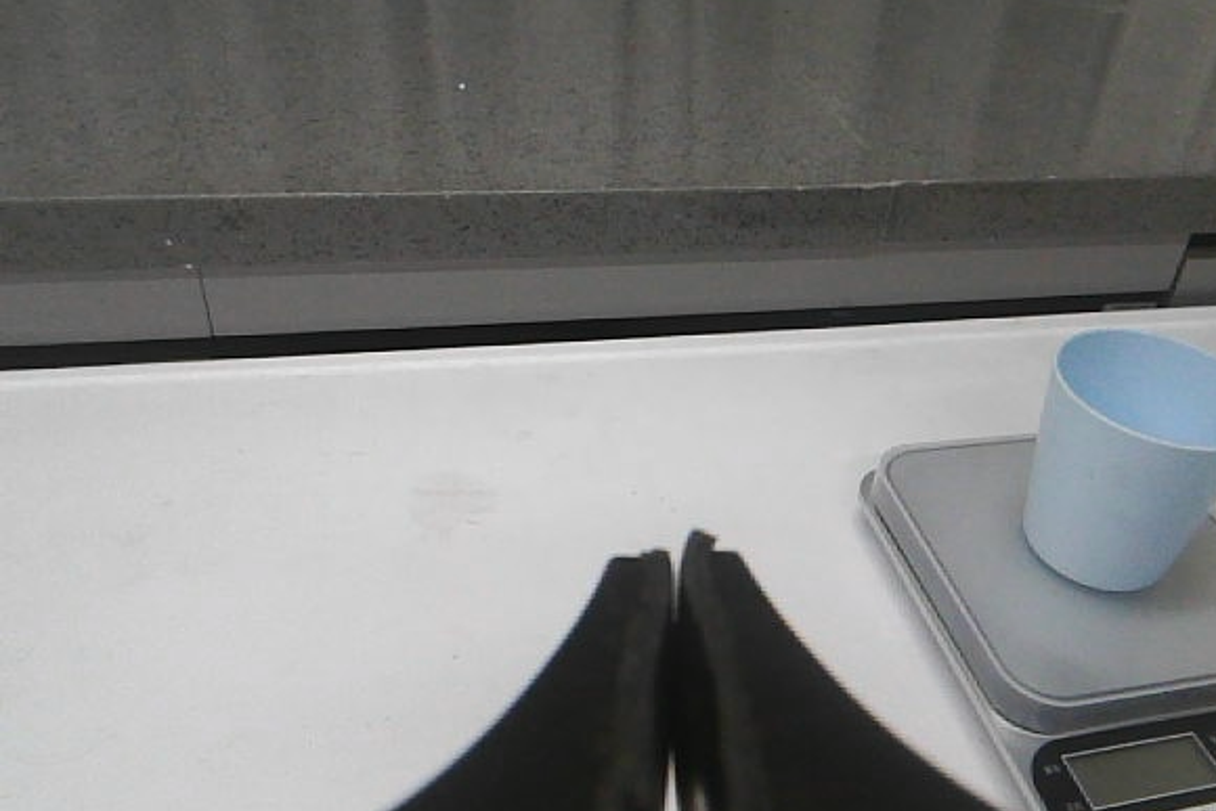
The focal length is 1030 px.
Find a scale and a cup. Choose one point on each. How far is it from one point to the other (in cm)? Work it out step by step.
Scale: pixel (1162, 724), depth ≈ 37.9 cm
Cup: pixel (1105, 483), depth ≈ 37.4 cm
Gap in the image plane ≈ 9.1 cm
Depth gap = 37.9 − 37.4 = 0.5 cm
Distance = √(gap in the image plane² + depth gap²) = √(9.1² + 0.5²) = 9.1 cm
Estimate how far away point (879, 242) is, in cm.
59.2
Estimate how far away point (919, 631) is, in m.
0.433
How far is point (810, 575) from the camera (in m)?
0.457
